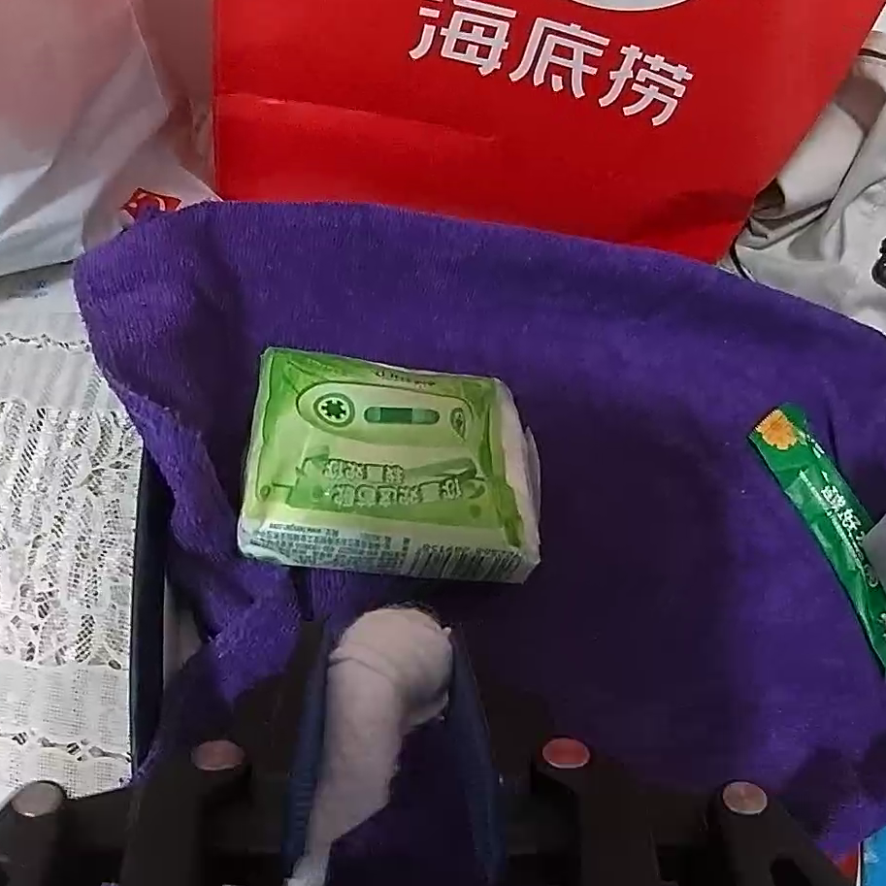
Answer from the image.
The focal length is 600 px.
1. If the green tissue pack is towed to the right on screen, is it being pulled toward the green sachet @ (x=828, y=530)?
Yes.
2. Which object has less sideways clearance from the picture's left border, the green tissue pack or the green sachet @ (x=828, y=530)?
The green tissue pack.
3. If you covered the left half of this photo with your hand, would most of the purple towel @ (x=639, y=438) still be visible?
Yes.
